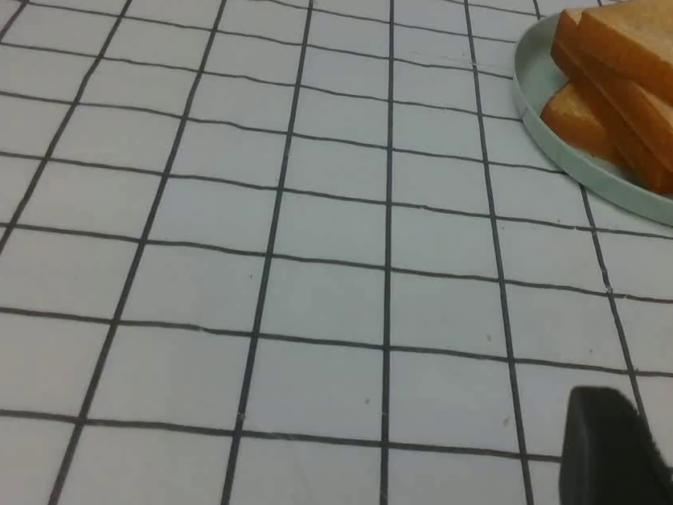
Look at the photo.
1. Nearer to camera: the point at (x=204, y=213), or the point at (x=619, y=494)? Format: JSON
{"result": "point at (x=619, y=494)"}
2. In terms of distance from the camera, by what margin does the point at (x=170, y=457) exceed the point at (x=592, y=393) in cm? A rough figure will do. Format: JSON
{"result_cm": 12}
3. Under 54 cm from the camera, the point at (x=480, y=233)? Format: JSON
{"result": true}
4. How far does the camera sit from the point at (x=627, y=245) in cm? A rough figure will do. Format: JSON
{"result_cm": 32}
